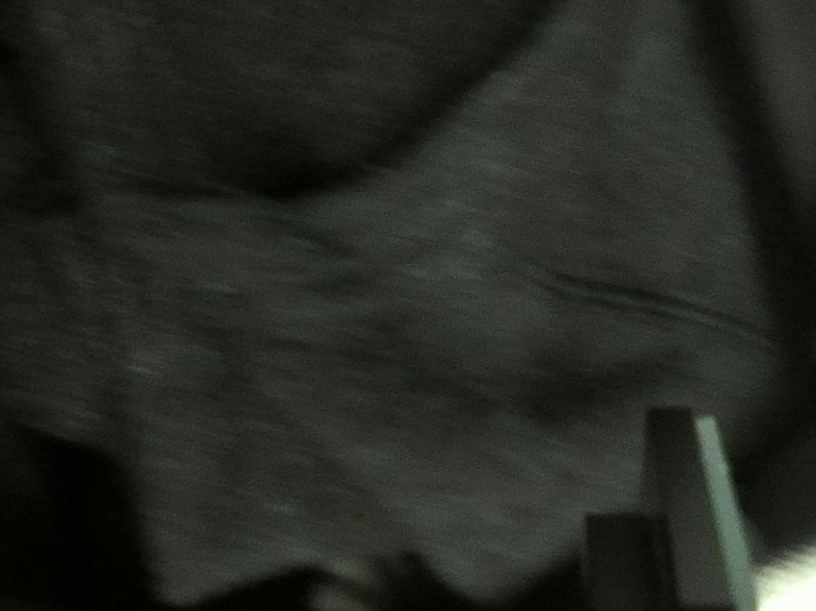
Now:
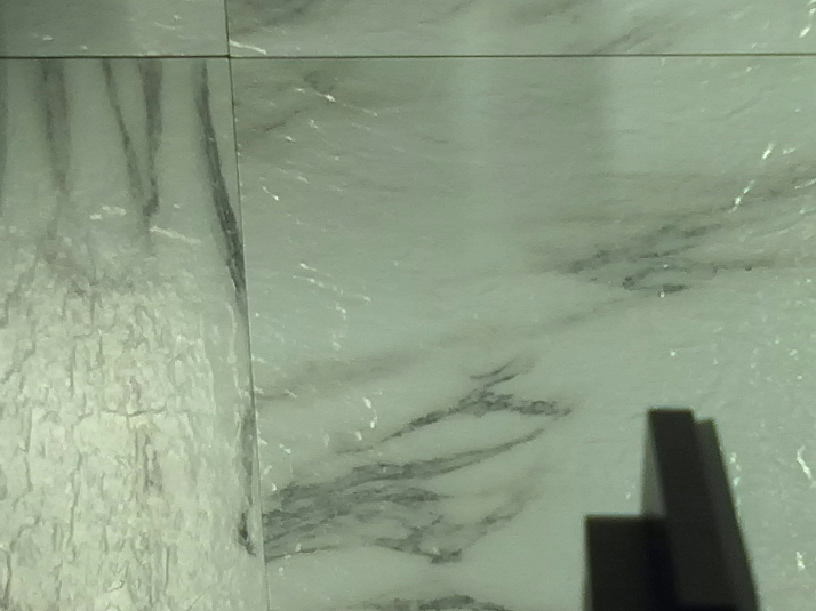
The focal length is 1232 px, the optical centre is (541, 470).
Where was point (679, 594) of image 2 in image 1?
on the gripper
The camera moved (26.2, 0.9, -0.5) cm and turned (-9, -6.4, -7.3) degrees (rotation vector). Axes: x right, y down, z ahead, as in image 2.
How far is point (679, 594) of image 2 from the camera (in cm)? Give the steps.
In image 1: it moves with the camera, so can't triangulate
Depth by eye ~ 10.9 cm
